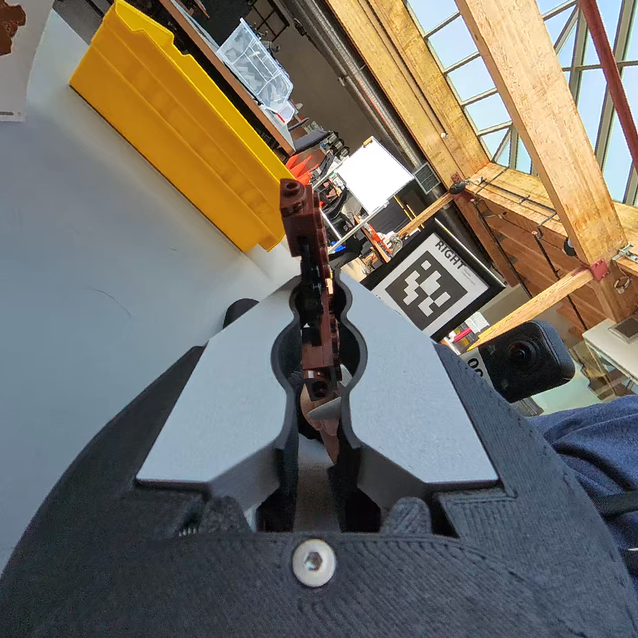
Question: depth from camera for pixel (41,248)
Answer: 22.6 centimeters

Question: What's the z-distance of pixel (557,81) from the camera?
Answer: 390.6 centimeters

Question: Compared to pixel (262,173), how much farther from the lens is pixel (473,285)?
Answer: 42.9 centimeters

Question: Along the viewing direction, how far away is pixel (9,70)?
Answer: 25.6 centimeters

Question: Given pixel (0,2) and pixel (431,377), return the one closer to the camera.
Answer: pixel (431,377)

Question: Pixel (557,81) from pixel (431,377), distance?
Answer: 533.3 centimeters

